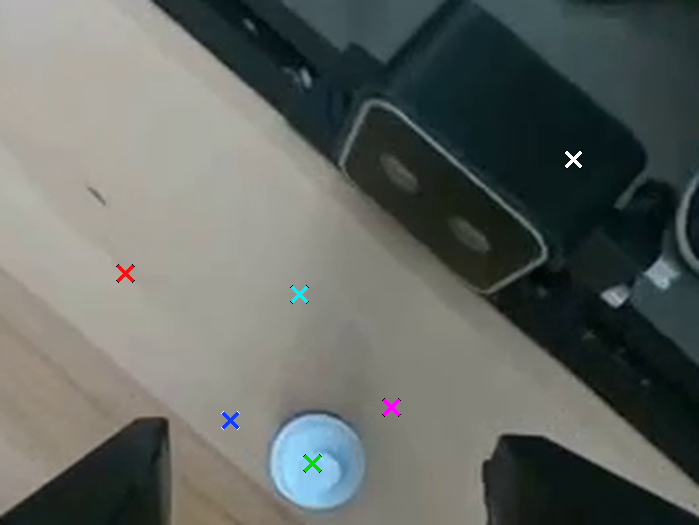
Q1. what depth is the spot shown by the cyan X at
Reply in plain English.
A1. Seen from the camera, the spot shown by the cyan X lies at a depth of 19.5 cm.

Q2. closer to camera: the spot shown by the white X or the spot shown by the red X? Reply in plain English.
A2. Comparing the spot shown by the white X and the spot shown by the red X, the smaller distance from the camera belongs to the spot shown by the white X.

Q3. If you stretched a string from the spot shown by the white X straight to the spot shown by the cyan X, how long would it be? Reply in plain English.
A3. From the spot shown by the white X to the spot shown by the cyan X it is 7.2 cm.

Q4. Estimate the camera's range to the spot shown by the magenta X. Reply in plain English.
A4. The camera sees the spot shown by the magenta X at a depth of 19.3 cm.

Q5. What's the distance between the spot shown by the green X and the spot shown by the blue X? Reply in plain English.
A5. The spot shown by the green X and the spot shown by the blue X sit about 2.1 cm from each other.

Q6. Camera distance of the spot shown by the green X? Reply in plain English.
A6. From the look of it, the spot shown by the green X is 18.8 cm from the camera.

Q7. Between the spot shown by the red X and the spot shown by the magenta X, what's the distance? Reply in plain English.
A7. Straight-line distance, the spot shown by the red X to the spot shown by the magenta X: 6.8 cm.

